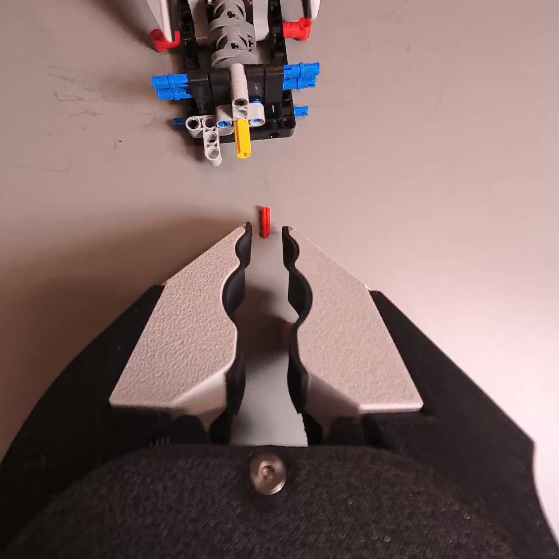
Taking point (405, 340) as the reference, point (443, 263) is farther away by 8.4 cm.
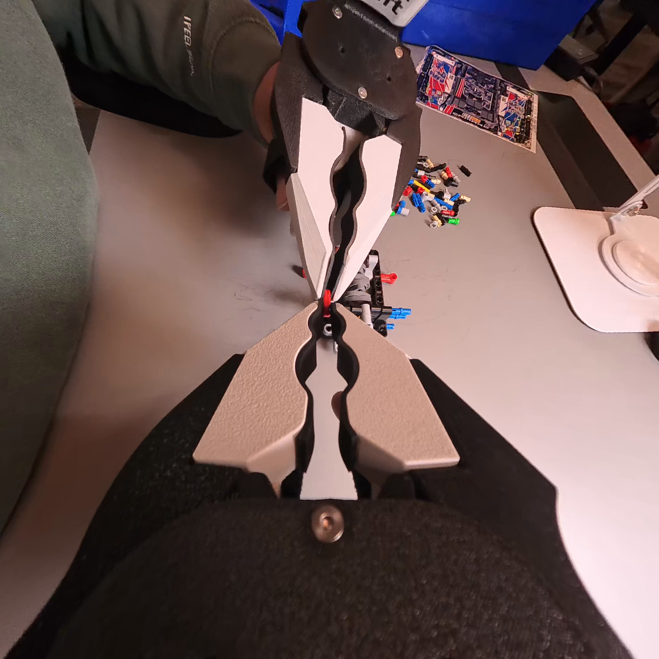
Taking point (120, 297) as the reference, point (100, 78) is farther away by 5.7 cm.
